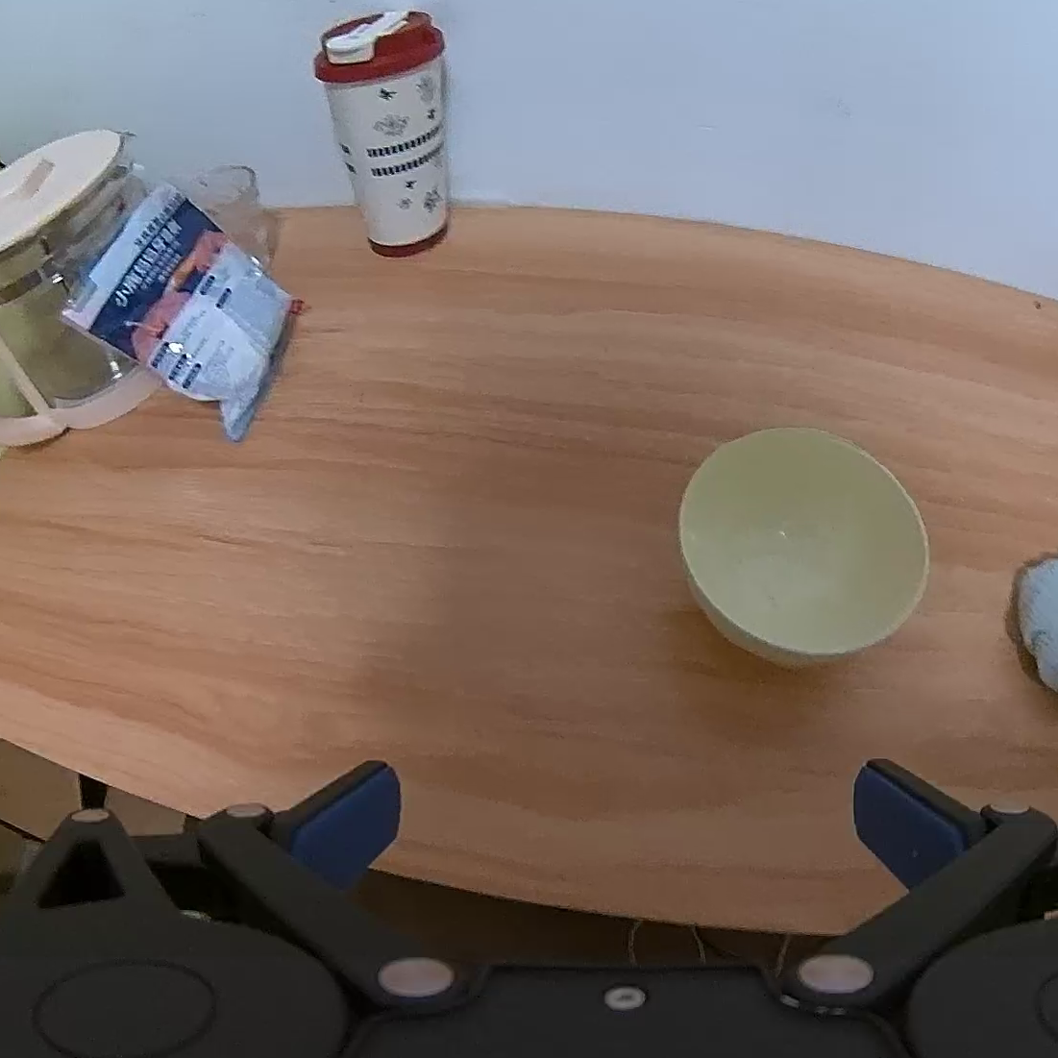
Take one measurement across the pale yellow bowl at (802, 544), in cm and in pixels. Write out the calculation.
Real size ~ 11.5 cm
Opposite edges: (765, 431), (841, 658)
Size in the image = sqrt((841 - 765)**2 + (658 - 431)**2) = 239 px
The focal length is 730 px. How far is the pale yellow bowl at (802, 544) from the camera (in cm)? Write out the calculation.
Depth = focal length * real size / size in the image = 730 * 11.5 / 239 = 35.1 cm
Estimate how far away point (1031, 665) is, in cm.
37.5
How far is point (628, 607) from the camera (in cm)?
38.5
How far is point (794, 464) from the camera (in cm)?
35.6
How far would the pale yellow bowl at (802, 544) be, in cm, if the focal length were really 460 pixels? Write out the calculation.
Depth = focal length * real size / size in the image = 460 * 11.5 / 239 = 22.1 cm
